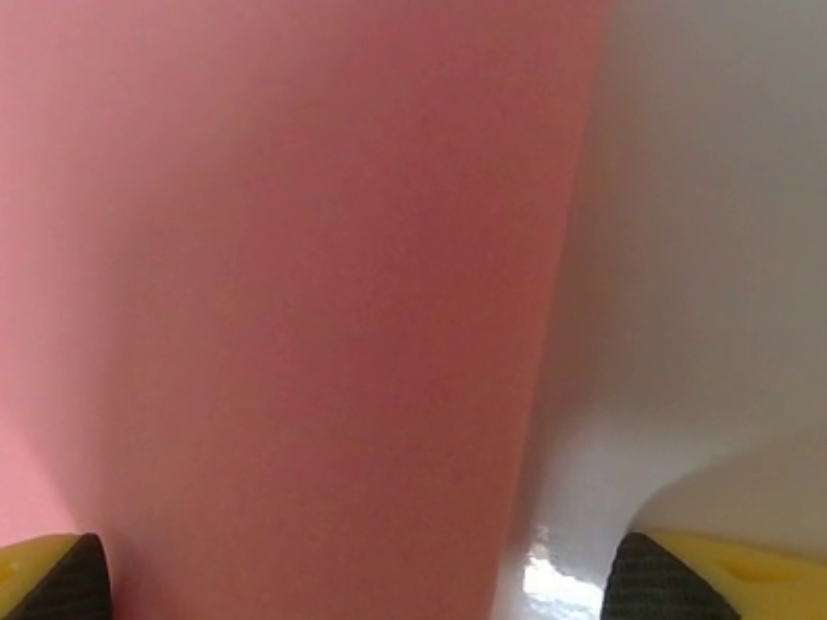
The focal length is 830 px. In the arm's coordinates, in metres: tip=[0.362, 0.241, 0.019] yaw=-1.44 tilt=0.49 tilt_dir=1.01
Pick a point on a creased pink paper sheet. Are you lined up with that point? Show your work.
Creased pink paper sheet: pixel (273, 92)
Spot straight below the gripper: (375, 561)
Offset right in the picture ~ -0.008 m
Offset up in the picture ~ 0.054 m
Picture right, in the arm's axes = (cos(yaw), sin(yaw)) = (cos(-1.44), sin(-1.44)) = (0.130, -0.991)
Picture up, in the arm's axes = (-sin(yaw), cos(yaw)) = (0.991, 0.130)
Move = offset right * picture right + offset up * picture up = -0.008 * (0.130, -0.991) + 0.054 * (0.991, 0.130) = (0.052, 0.015) m
New position = tip + move = (0.362, 0.241) + (0.052, 0.015) = (0.414, 0.256) m
Distance to move = sqrt(0.052**2 + 0.015**2) = 0.054 m
Lined up (within 0.02 m)? 0.054 >= 0.02, so no
